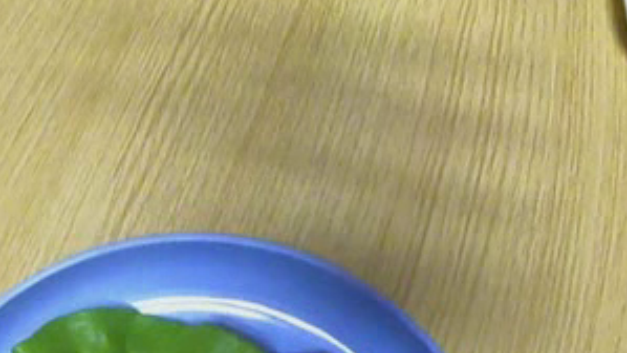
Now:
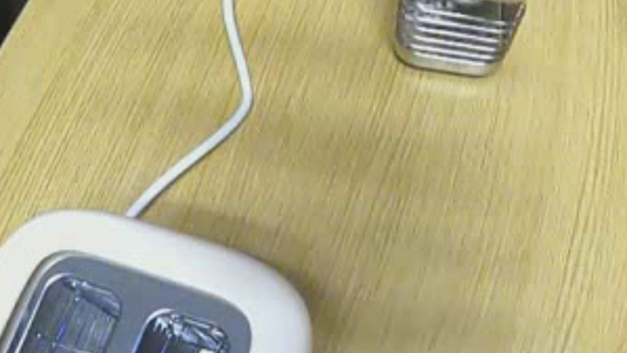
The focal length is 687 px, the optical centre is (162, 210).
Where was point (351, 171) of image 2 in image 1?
out of view
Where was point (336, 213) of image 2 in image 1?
out of view
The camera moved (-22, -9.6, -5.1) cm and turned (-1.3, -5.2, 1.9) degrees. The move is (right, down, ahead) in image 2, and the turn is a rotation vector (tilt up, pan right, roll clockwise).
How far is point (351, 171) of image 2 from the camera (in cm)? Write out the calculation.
Same point in image 1: out of view, so can't triangulate
Depth ≈ 40.9 cm
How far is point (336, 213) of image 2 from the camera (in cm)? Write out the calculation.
Same point in image 1: out of view, so can't triangulate
Depth ≈ 40.1 cm
